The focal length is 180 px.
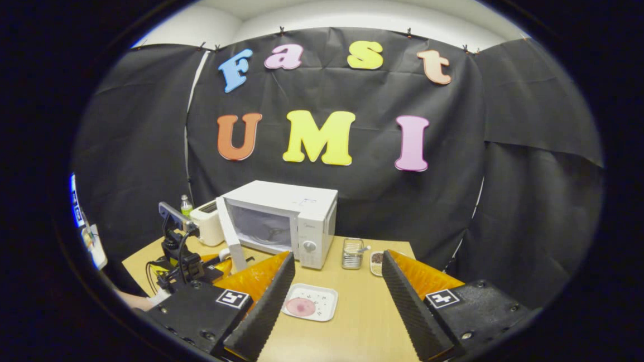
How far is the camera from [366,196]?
0.865 m

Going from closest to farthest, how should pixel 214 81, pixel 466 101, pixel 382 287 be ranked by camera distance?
pixel 382 287, pixel 466 101, pixel 214 81

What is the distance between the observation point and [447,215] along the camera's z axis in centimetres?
77.4

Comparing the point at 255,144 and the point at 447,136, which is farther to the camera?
the point at 255,144

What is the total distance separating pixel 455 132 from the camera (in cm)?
67.9

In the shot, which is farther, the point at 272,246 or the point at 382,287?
the point at 272,246

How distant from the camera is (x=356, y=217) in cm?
89.4

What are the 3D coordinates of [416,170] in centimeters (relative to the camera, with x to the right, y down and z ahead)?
(45.6, -5.8, 78.1)

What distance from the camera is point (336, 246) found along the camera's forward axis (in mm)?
723

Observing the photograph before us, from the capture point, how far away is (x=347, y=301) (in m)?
0.419

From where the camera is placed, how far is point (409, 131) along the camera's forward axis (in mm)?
751

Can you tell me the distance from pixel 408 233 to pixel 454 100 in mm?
856

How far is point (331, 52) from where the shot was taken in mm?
743

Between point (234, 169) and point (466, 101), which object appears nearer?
point (466, 101)

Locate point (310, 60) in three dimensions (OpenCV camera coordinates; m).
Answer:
(-0.076, -0.762, 0.778)

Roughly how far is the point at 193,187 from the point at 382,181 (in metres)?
1.165

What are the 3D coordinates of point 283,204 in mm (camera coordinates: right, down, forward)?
(-130, 90, 591)

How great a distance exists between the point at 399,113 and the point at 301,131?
513 mm

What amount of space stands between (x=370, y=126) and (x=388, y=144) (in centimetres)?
13.3

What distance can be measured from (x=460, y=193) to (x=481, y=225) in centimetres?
23.6

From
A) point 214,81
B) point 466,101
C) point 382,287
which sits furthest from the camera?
point 214,81

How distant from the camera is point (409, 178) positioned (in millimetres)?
797

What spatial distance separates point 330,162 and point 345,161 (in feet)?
0.251
